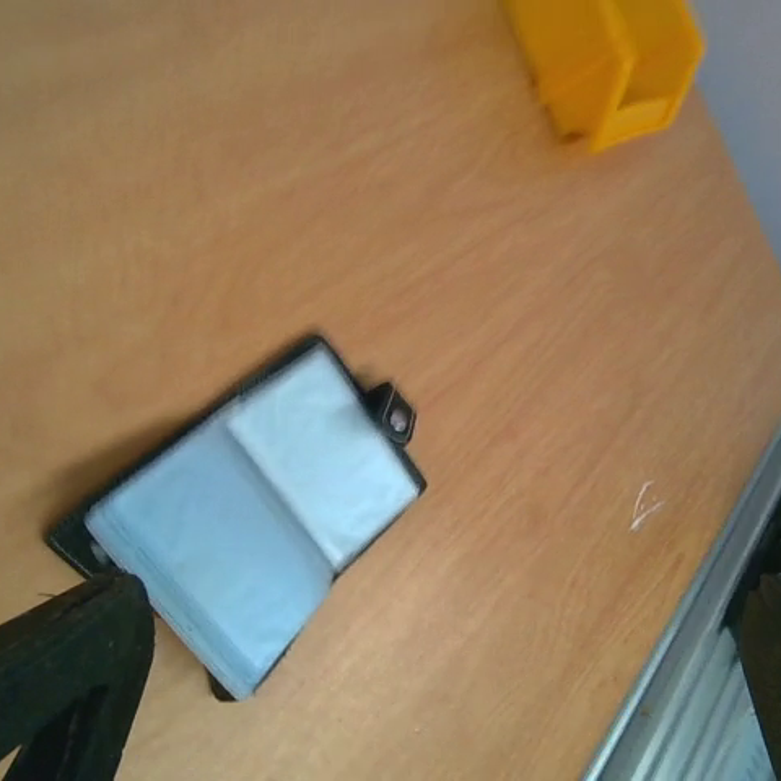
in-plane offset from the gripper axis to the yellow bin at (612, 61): 11 cm to the right; 8 cm up
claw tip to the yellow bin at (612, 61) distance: 43 cm
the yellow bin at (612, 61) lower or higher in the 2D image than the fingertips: higher
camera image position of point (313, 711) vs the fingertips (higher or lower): lower
